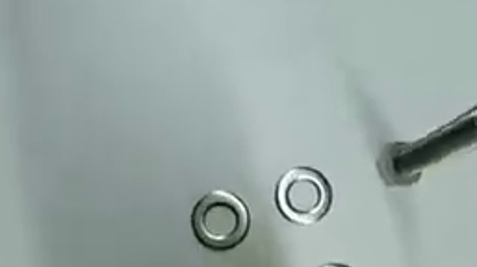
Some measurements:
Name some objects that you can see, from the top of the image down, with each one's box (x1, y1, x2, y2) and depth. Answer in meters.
- silver metal washer: [275, 167, 332, 224]; 0.135 m
- silver metal washer: [191, 189, 251, 250]; 0.134 m

